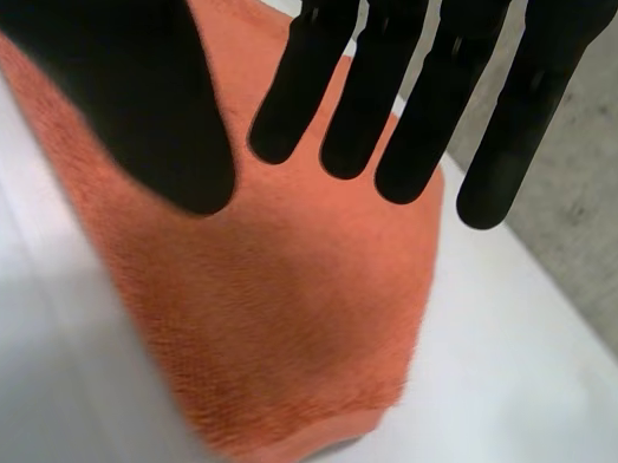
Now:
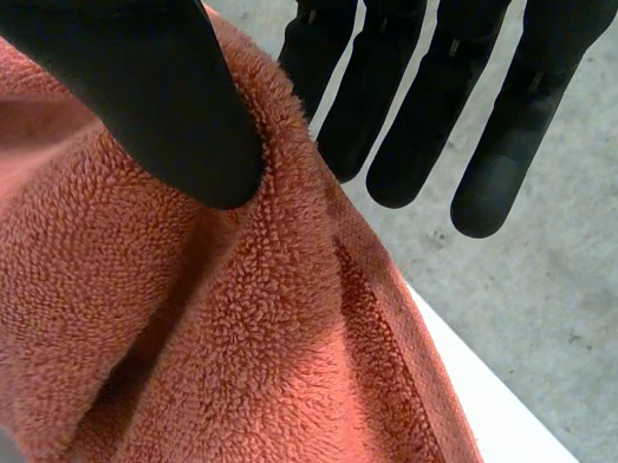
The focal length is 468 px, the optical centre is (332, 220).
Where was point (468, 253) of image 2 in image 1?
[611, 232]
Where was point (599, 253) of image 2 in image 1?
out of view
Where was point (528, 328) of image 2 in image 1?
out of view
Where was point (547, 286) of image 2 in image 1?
out of view
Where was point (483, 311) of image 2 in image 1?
out of view
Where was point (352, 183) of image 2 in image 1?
hidden
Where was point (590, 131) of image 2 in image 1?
out of view
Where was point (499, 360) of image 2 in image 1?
out of view
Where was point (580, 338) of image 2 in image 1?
out of view
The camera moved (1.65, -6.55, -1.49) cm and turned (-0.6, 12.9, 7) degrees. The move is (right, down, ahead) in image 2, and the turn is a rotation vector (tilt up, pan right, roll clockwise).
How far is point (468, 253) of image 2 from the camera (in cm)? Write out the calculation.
Match in image 1: (611, 232)
Lens distortion: small
Without the rotation = (611, 232) rotated by (0.6, -12.9, -7) degrees = (483, 201)
Shift in y = 201 - 253 = -52 px
Pixels from centre = 201 - 220 = -19 px
Depth = (focal length · move down - pixels from centre · move ahead) / shift = (468 · (-6.55) - (-19) · (-1.49)) / (-52) = (-3065.4 - 28.31) / (-52) = -3093.71 / (-52) = 59.5 cm
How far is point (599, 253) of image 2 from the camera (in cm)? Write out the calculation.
Match in image 1: out of view, so can't triangulate
Depth ≈ 54.4 cm
